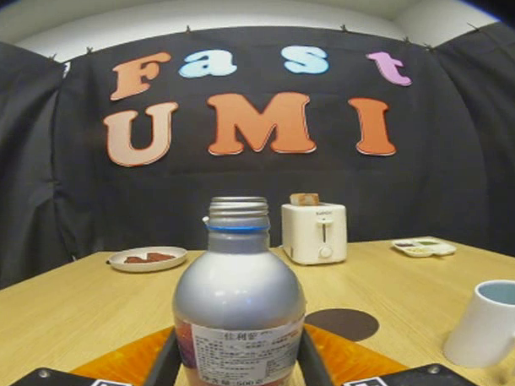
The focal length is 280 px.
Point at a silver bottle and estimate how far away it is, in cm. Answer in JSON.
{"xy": [238, 299], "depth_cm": 10.9}
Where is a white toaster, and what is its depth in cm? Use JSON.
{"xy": [314, 233], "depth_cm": 63.4}
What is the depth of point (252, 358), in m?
0.111
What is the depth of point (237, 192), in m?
1.005
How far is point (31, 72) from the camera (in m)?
0.762
